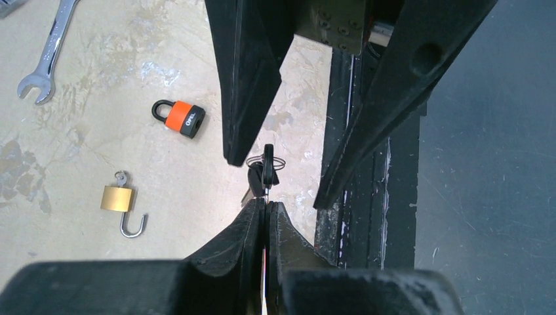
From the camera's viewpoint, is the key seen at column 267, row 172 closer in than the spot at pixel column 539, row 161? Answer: yes
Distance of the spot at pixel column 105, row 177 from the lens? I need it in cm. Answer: 39.1 cm
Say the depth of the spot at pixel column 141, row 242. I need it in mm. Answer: 381 mm
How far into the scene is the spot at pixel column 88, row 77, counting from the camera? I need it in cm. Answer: 41.5 cm
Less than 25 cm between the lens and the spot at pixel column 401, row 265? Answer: no
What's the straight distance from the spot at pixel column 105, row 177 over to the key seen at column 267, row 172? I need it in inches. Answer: 13.6 in
